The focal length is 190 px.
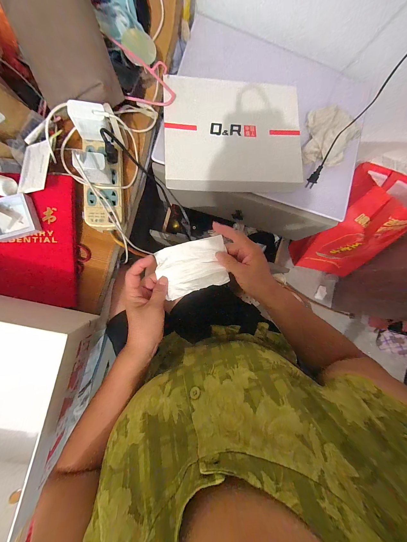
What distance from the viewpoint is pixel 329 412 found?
0.176 metres

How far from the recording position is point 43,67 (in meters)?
0.330

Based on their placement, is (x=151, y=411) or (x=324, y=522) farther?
(x=151, y=411)

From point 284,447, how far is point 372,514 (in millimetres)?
58

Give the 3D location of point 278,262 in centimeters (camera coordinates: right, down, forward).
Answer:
(26.9, -2.9, 69.0)

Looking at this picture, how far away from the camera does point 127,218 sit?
42.2cm

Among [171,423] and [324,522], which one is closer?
[324,522]

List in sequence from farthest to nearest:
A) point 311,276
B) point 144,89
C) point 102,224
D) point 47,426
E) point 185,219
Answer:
point 311,276, point 185,219, point 144,89, point 102,224, point 47,426

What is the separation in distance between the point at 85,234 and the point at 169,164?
223mm

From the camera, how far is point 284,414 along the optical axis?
0.185 metres

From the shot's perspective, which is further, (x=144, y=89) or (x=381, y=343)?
(x=381, y=343)

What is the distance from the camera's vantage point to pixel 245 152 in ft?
1.371

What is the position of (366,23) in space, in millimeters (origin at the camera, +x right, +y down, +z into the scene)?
(377, -573, 445)

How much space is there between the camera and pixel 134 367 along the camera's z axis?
0.951ft

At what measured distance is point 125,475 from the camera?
18.9cm

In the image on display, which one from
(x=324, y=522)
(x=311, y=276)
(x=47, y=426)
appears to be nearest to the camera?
(x=324, y=522)

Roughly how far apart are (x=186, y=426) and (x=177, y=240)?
0.511 meters

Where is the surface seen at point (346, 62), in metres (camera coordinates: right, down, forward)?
(0.371, -0.544, 0.501)

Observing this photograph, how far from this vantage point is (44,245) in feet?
1.188

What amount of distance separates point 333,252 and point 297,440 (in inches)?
32.63

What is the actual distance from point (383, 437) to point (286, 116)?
54.5cm

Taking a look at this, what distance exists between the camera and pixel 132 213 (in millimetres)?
433

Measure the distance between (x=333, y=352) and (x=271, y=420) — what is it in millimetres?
215
